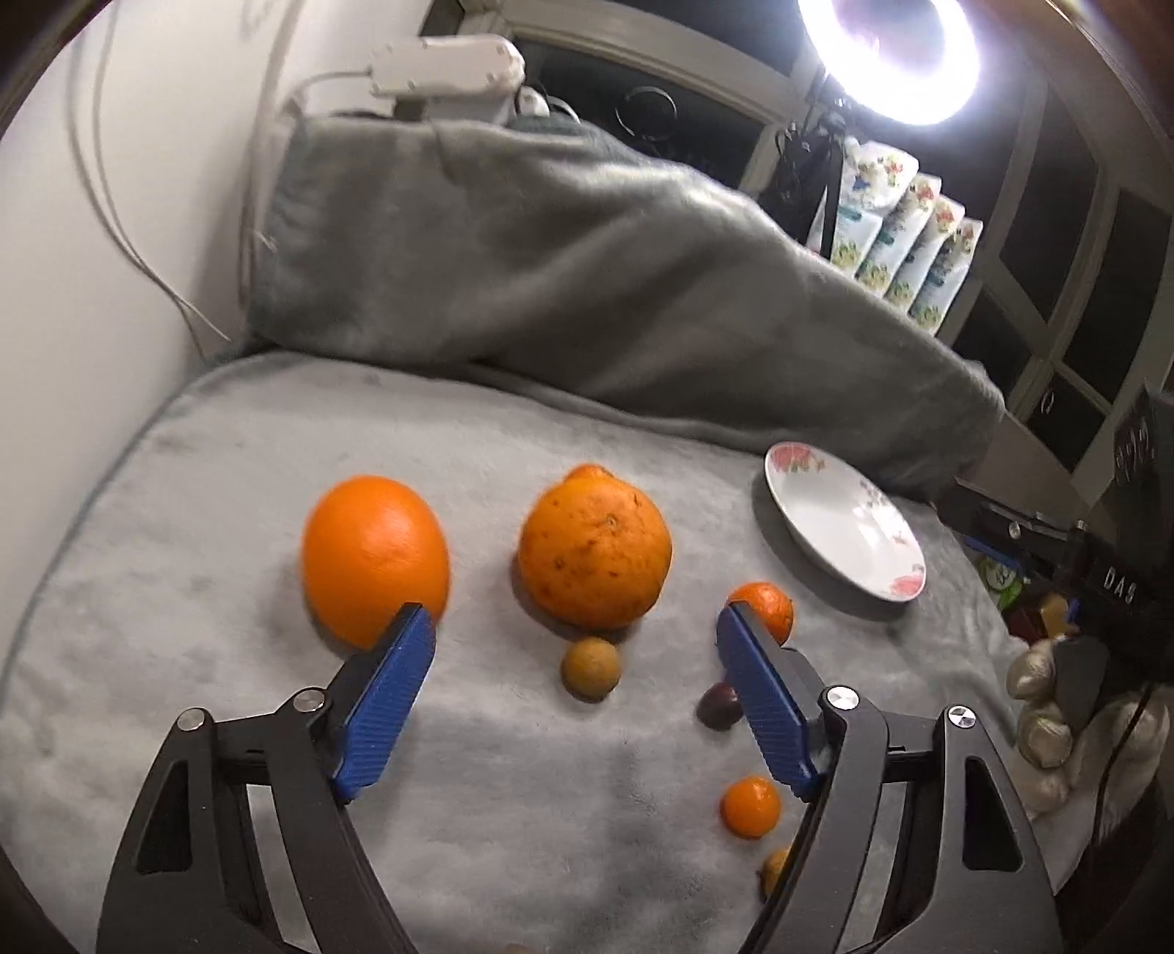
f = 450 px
Input: The dark plum and the folded grey blanket: which one is nearer to the camera? Answer in a sentence.
Output: Pretty sure it's the dark plum.
Input: From the camera's point of view, which is nearer: the smooth orange at (375, 558) or the plate? Answer in a sentence.
Output: Pretty sure it's the smooth orange.
Input: The small brown fruit: how wide (inches)? A rough figure will do. Tell me briefly.
Output: Looks like 1 inch.
